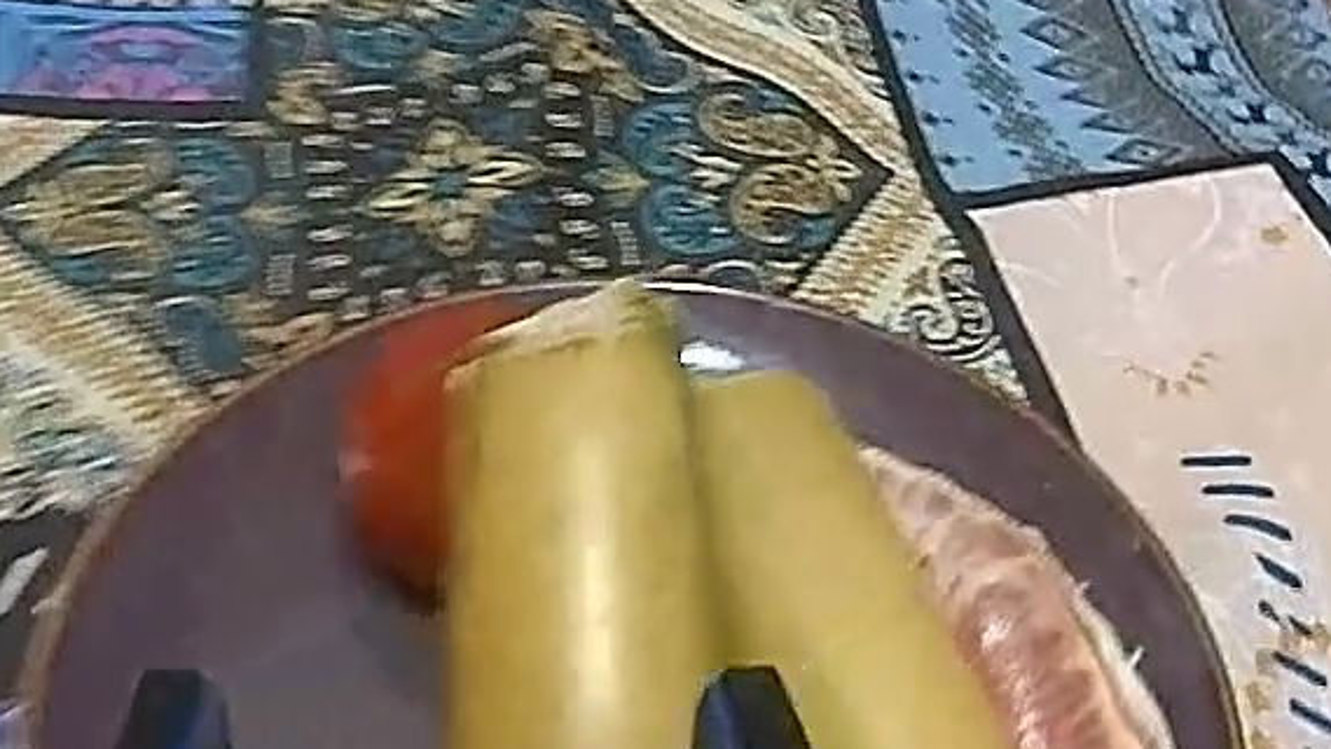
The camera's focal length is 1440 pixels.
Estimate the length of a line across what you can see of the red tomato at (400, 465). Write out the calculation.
Actual span ~ 4.8 cm
Endpoints: (372, 558), (451, 303)
Span in the image = sqrt((451 - 372)**2 + (558 - 303)**2) = 267 px
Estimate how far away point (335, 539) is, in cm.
24.6
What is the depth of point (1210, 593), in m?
0.242
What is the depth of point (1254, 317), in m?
0.294
